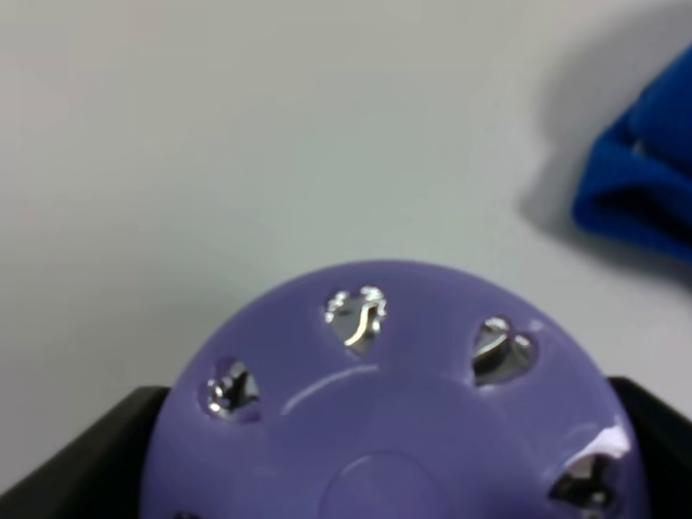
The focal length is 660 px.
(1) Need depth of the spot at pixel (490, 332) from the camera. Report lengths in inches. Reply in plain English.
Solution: The z-distance from the camera to the spot at pixel (490, 332) is 3.2 inches.
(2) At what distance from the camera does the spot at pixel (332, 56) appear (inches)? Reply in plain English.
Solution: The depth of the spot at pixel (332, 56) is 7.2 inches.
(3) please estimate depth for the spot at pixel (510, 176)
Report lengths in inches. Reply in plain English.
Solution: The camera's distance to the spot at pixel (510, 176) comes out to 6.9 inches.
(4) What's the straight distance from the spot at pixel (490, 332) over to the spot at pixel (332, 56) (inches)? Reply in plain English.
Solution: The segment joining the spot at pixel (490, 332) and the spot at pixel (332, 56) has a length of 4.8 inches.
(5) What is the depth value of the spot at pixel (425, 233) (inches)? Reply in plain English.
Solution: The spot at pixel (425, 233) has a depth from the camera of 6.9 inches.
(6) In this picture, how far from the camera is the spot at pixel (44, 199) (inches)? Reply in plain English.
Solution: The camera's distance to the spot at pixel (44, 199) comes out to 7.1 inches.
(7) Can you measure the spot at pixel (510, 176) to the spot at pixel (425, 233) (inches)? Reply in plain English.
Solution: The Euclidean distance from the spot at pixel (510, 176) to the spot at pixel (425, 233) measures 1.1 inches.
